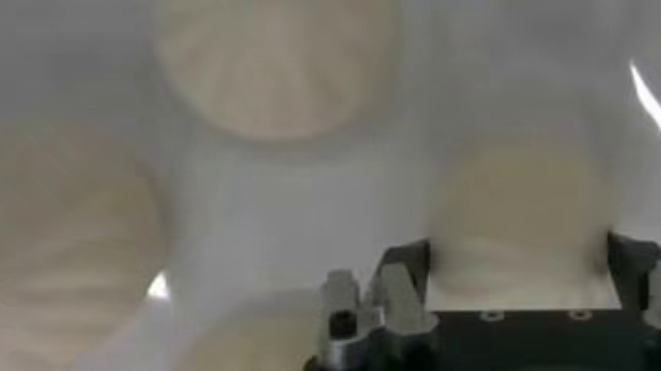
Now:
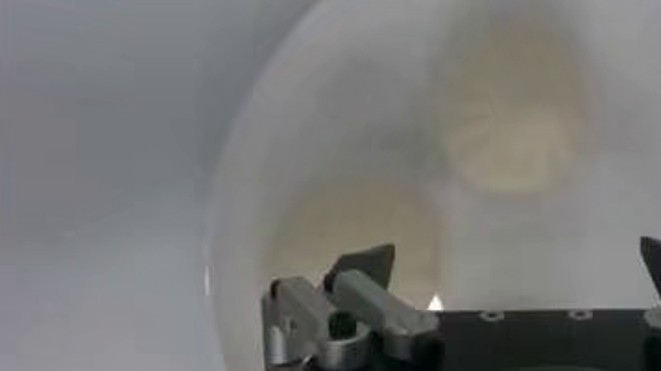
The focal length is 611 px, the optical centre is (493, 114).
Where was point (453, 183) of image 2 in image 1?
[187, 127]
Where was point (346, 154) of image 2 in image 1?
out of view
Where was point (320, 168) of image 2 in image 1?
out of view
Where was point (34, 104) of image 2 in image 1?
out of view
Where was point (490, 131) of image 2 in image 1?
[243, 52]
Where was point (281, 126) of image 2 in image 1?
out of view
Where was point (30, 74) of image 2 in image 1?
out of view
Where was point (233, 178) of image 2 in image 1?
out of view
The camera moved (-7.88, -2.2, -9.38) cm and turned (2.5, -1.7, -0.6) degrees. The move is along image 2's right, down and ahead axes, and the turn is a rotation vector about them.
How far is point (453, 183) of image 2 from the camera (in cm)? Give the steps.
Same point in image 1: (187, 127)
Lens distortion: small
Corrected for the turn = (187, 127) rotated by (-2.5, 1.7, 0.6) degrees = (209, 150)
Disparity in x = 209 - 453 = -244 px
Pixels from centre = 209 - 493 = -284 px
Depth = (focal length · move right - pixels from centre · move ahead) / disparity = (611 · (-7.88) - (-284) · (-9.38)) / (-244) = (-4814.68 - 2663.92) / (-244) = -7478.6 / (-244) = 30.7 cm
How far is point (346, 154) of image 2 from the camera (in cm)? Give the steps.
Same point in image 1: out of view, so can't triangulate
Depth by eye ≈ 28.5 cm
